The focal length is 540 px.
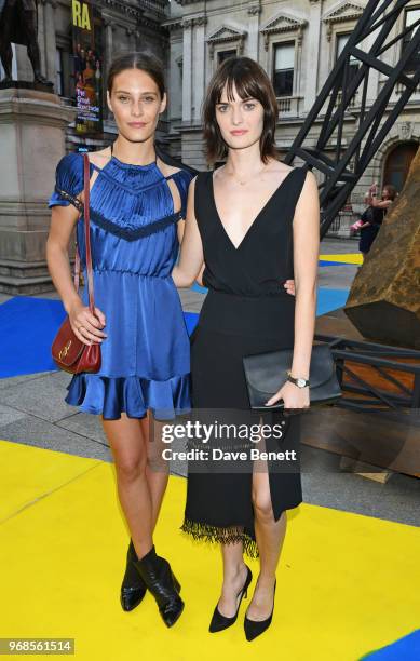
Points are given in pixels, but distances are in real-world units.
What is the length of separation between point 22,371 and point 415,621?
148 inches

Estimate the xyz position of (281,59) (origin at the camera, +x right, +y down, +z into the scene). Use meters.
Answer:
(3.33, -12.64, 25.17)

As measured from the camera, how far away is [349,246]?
1938 cm

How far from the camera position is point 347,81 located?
4.83 metres

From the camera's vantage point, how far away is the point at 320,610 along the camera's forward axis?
206cm

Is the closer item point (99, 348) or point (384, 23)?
point (99, 348)

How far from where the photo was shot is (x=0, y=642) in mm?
1874

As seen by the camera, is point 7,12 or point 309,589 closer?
point 309,589

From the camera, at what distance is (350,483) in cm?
300

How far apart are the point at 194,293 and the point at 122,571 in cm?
702

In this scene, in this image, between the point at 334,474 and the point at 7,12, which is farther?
the point at 7,12

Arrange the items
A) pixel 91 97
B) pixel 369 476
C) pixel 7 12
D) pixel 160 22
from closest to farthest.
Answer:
pixel 369 476 → pixel 7 12 → pixel 91 97 → pixel 160 22

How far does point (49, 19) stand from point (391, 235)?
89.6 feet

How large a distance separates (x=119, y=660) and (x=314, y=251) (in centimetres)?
150

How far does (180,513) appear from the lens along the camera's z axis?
8.85ft

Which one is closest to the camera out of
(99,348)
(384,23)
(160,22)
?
(99,348)

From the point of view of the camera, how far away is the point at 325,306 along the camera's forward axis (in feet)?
26.5

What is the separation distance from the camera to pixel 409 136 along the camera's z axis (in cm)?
2159

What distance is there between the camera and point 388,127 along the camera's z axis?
5031 mm

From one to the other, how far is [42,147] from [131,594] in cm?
760

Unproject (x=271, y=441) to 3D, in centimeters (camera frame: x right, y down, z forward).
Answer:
(21, 37, 181)

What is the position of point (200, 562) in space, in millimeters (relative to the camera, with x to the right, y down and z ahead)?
(-42, 1008, 2344)

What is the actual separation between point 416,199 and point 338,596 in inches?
110
